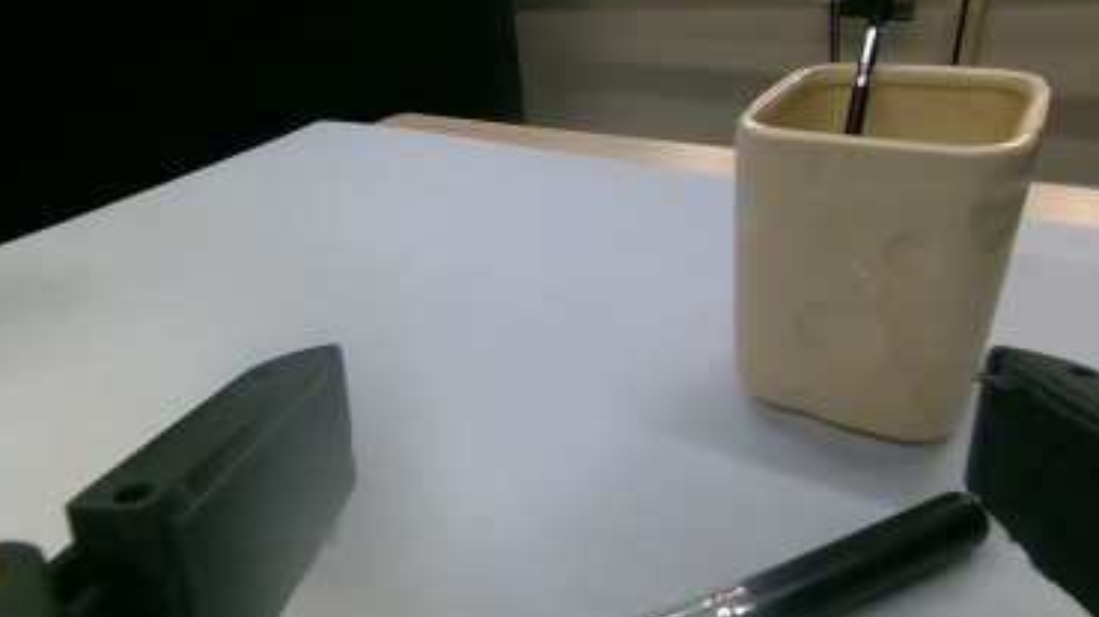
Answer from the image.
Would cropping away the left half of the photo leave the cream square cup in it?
Yes.
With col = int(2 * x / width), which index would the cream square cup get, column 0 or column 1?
Column 1.
